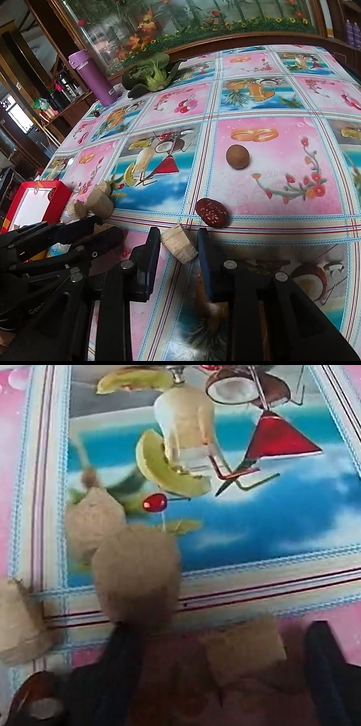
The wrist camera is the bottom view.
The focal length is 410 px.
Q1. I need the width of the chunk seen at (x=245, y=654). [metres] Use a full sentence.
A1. The estimated width of the chunk seen at (x=245, y=654) is 0.016 m.

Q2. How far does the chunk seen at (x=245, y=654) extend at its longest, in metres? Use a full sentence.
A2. At its longest, the chunk seen at (x=245, y=654) measures roughly 0.023 m.

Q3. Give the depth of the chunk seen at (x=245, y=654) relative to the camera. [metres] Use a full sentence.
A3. From the viewpoint of this photo, the chunk seen at (x=245, y=654) is 0.119 m away.

